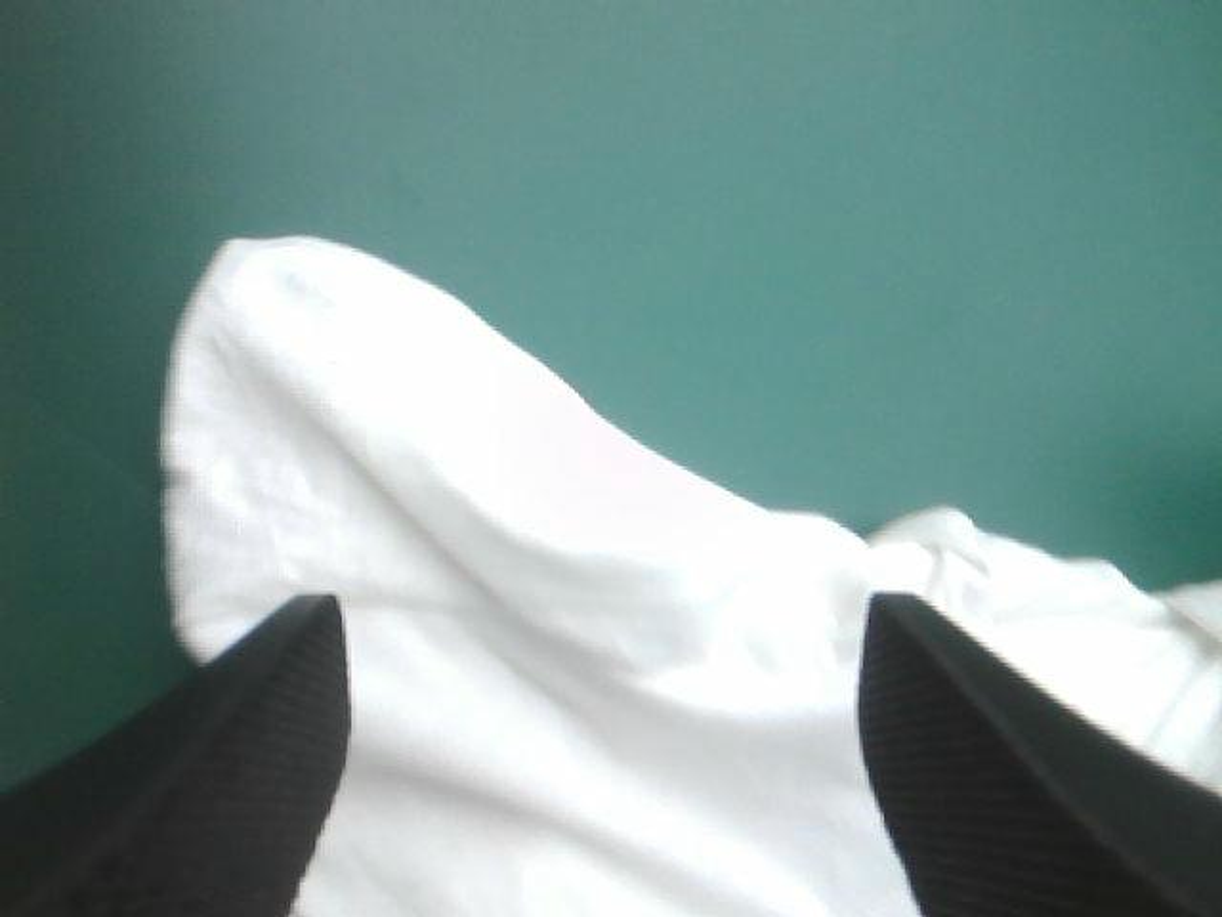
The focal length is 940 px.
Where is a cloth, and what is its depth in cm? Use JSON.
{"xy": [604, 650], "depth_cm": 23.6}
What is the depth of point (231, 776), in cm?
8.6
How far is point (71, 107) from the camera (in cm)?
25.5
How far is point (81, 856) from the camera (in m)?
0.07
